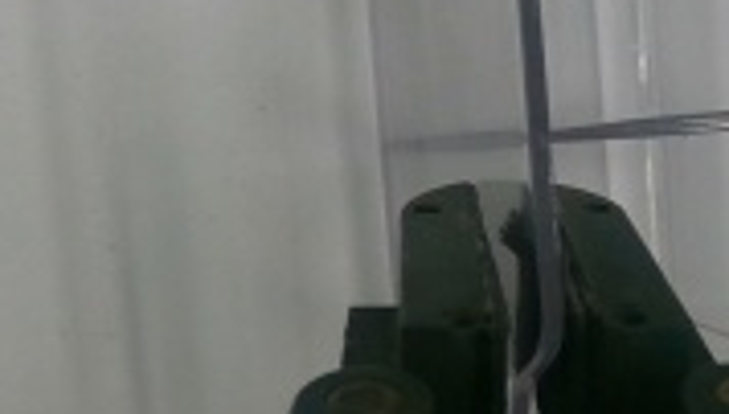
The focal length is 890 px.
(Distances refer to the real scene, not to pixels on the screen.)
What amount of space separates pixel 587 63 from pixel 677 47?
26mm

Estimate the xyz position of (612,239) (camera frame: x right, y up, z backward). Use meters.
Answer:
(0.027, -0.004, -0.096)

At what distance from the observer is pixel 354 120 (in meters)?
0.177

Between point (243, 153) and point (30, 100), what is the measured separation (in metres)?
0.038

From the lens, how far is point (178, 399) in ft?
0.547

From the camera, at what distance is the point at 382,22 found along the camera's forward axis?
17.4cm

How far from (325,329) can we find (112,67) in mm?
63

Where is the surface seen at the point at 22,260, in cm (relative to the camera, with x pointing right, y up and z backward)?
(-5.8, -0.9, -15.7)

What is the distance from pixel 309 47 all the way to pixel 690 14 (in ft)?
0.306

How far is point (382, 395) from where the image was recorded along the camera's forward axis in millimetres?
73

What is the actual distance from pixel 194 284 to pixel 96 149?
0.030 meters

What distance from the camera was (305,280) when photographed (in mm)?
174

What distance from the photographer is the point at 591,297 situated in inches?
3.27

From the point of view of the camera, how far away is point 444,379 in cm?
8.1

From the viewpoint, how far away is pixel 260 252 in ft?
0.562

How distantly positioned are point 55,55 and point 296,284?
0.197 feet

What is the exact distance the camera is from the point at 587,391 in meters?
0.078

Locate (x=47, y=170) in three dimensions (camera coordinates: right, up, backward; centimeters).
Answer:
(-5.4, 0.6, -15.8)
